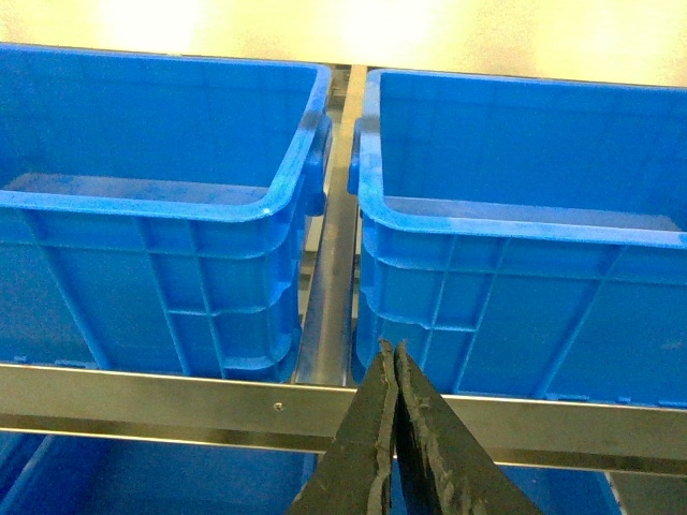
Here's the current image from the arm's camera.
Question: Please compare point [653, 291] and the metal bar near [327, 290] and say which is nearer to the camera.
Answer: Point [653, 291]

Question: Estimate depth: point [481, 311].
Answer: Around 0.264 metres

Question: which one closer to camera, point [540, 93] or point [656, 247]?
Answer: Point [656, 247]

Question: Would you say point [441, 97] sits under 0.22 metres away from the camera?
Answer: No

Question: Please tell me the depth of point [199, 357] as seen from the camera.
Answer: Around 0.309 metres

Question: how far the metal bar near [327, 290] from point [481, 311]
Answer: Around 0.172 metres

